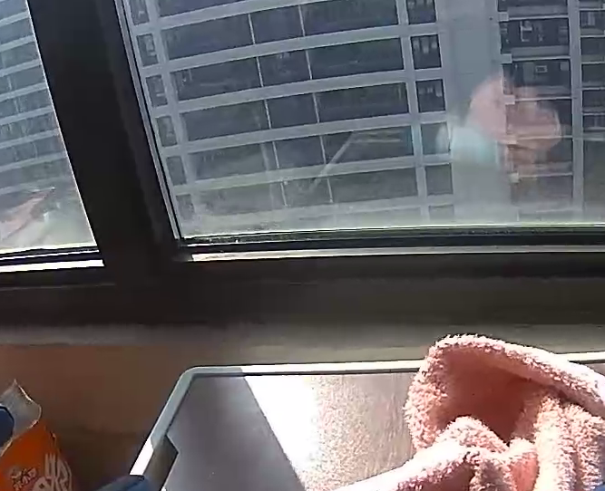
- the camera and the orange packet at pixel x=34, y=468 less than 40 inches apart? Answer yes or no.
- yes
